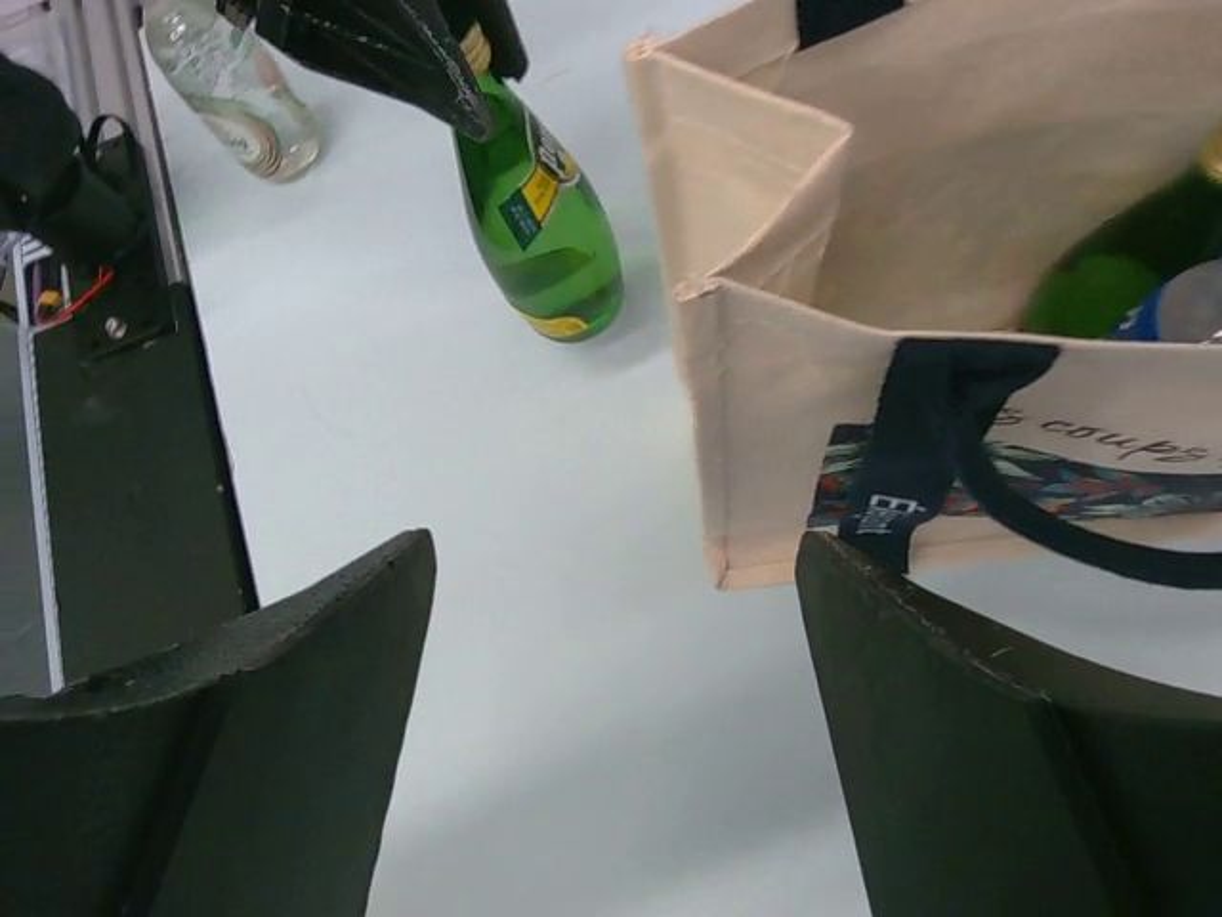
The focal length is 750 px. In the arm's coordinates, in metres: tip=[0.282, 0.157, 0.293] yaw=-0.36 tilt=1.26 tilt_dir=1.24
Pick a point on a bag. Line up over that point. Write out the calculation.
Bag: pixel (871, 182)
Going straight down, the gripper lands at: (669, 678)
Error right in the picture ≈ 0.102 m
Error up in the picture ≈ 0.195 m
Picture right, in the arm's axes = (cos(yaw), sin(yaw)) = (cos(-0.36), sin(-0.36)) = (0.936, -0.352)
Picture up, in the arm's axes = (-sin(yaw), cos(yaw)) = (0.352, 0.936)
Move = error right * picture right + error up * picture up = 0.102 * (0.936, -0.352) + 0.195 * (0.352, 0.936) = (0.164, 0.147) m
Goal = tip + move = (0.282, 0.157) + (0.164, 0.147) = (0.446, 0.304) m
Distance to move = sqrt(0.164^2 + 0.147^2) = 0.220 m
Lined up already (within 0.02 m)? 0.220 >= 0.02, so no
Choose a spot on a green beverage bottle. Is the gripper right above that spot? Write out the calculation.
Green beverage bottle: pixel (541, 228)
Going straight down, the gripper lands at: (669, 678)
Error right in the picture ≈ -0.046 m
Error up in the picture ≈ 0.185 m
Picture right, in the arm's axes = (cos(yaw), sin(yaw)) = (cos(-0.36), sin(-0.36)) = (0.936, -0.352)
Picture up, in the arm's axes = (-sin(yaw), cos(yaw)) = (0.352, 0.936)
Move = error right * picture right + error up * picture up = -0.046 * (0.936, -0.352) + 0.185 * (0.352, 0.936) = (0.022, 0.189) m
Goal = tip + move = (0.282, 0.157) + (0.022, 0.189) = (0.304, 0.346) m
Distance to move = sqrt(0.022^2 + 0.189^2) = 0.190 m
Lined up (within 0.02 m)? 0.190 >= 0.02, so no
